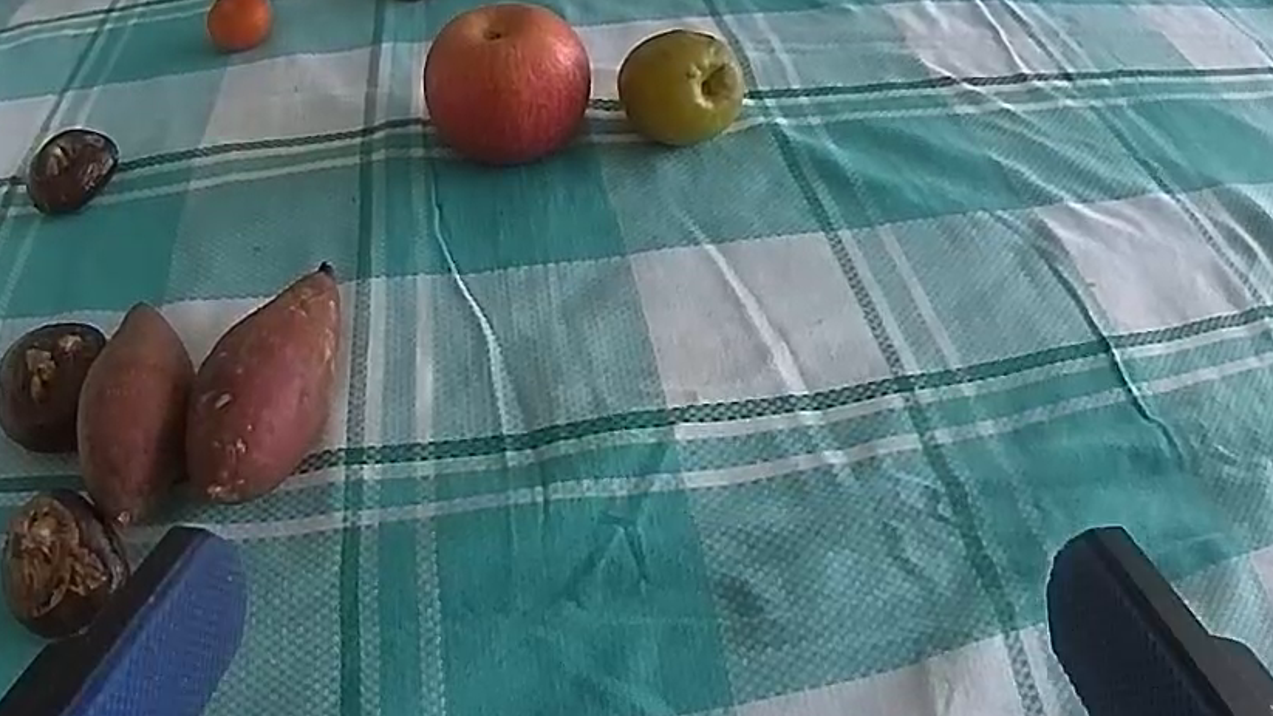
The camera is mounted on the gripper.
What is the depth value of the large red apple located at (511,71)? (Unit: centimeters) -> Approx. 34.5 centimeters.
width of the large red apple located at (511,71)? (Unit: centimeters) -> Approx. 6.4 centimeters.
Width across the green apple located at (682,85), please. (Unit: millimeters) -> Approx. 48 millimeters.
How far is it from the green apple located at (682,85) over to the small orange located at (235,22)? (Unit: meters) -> Approx. 0.239 meters.
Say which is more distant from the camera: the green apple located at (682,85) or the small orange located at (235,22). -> The small orange.
